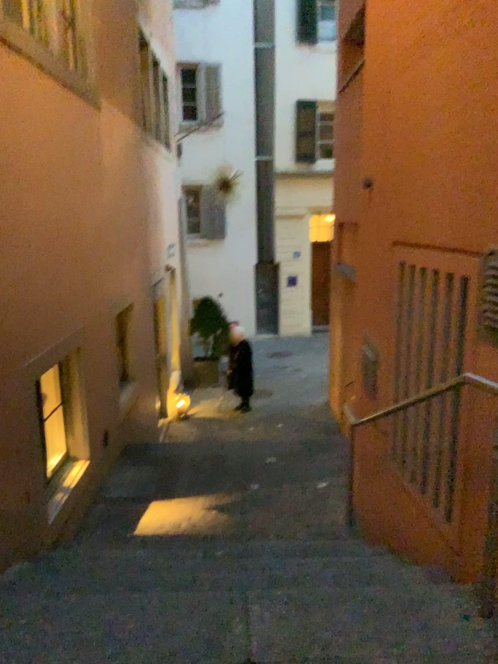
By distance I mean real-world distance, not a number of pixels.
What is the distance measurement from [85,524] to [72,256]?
1945 millimetres

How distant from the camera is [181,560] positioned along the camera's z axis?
8.89 ft

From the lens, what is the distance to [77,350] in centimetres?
436

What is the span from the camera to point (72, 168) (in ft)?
13.8

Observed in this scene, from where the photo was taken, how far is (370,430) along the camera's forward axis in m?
3.50

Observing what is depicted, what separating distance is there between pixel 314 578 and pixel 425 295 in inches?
54.7

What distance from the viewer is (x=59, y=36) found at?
401 centimetres

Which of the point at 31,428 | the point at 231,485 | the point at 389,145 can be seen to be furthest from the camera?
the point at 231,485

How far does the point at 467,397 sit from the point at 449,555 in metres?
0.77

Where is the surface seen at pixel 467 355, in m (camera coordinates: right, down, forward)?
(0.89, 0.12, 2.25)

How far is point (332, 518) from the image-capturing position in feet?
13.2

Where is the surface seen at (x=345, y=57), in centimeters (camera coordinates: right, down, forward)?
(71, -195, 403)

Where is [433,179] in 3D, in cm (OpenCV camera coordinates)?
(83, -66, 249)

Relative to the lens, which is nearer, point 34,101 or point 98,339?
point 34,101

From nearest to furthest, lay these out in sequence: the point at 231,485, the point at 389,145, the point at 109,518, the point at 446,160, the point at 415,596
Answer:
1. the point at 415,596
2. the point at 446,160
3. the point at 389,145
4. the point at 109,518
5. the point at 231,485

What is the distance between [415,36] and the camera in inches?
104

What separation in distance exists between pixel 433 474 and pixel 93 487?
3.00 m

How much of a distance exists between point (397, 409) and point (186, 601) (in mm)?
1508

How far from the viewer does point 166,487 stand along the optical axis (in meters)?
4.73

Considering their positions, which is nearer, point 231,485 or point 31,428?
point 31,428

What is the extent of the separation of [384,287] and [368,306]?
1.30 ft

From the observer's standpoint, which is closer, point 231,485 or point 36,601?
point 36,601

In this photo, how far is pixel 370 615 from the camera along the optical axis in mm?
2076
